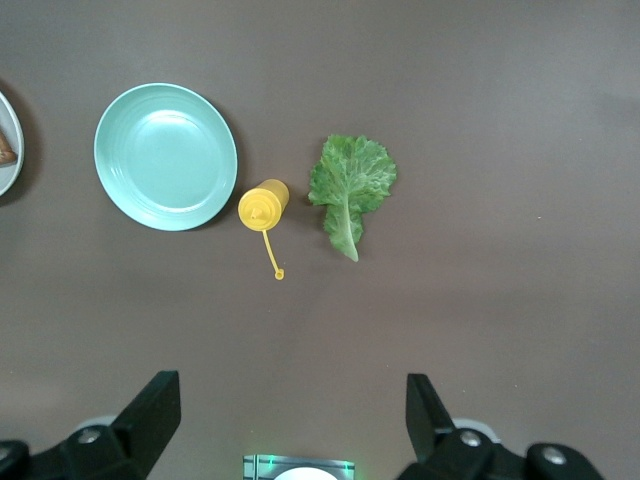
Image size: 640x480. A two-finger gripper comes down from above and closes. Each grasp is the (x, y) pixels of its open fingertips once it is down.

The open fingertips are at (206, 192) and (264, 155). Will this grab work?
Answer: No

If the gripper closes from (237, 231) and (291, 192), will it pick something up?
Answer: Yes

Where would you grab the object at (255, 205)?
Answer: [[244, 232], [287, 194]]

